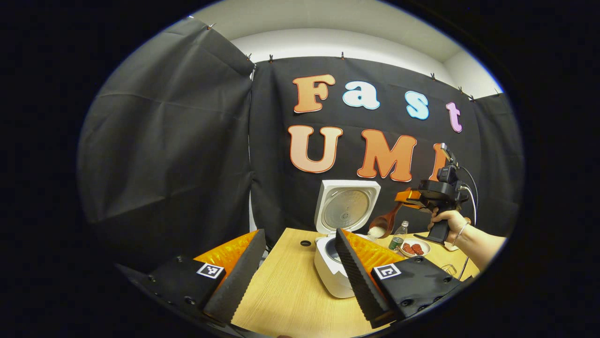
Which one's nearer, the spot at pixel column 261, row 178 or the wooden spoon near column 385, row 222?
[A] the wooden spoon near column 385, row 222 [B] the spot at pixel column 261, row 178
A
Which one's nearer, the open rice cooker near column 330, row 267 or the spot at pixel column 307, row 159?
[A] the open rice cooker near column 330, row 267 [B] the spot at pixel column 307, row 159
A
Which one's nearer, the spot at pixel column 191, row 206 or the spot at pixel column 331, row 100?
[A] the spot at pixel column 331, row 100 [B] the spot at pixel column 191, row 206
B
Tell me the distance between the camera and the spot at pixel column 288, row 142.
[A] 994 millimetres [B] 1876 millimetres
A
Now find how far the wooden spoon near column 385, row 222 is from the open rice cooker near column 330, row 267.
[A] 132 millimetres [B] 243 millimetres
B
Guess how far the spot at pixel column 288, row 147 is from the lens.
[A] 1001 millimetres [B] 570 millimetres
A
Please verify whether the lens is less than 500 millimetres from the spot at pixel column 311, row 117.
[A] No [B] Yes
A
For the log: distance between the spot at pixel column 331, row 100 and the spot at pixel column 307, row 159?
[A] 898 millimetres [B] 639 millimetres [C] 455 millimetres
C
